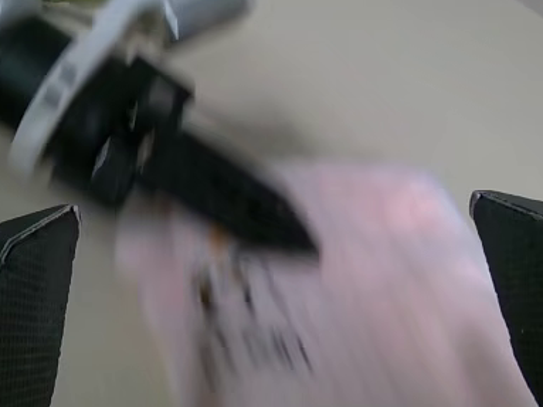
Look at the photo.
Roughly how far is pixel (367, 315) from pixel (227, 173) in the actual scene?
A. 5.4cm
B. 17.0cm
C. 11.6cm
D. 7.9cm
D
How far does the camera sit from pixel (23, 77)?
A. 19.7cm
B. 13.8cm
A
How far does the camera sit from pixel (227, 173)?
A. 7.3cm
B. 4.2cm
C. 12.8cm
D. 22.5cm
D
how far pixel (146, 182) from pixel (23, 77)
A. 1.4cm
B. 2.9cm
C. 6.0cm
C
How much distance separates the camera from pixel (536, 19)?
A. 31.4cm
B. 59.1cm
B
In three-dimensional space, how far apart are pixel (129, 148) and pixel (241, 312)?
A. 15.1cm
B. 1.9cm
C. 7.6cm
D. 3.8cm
C
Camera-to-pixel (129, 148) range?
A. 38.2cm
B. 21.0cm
B
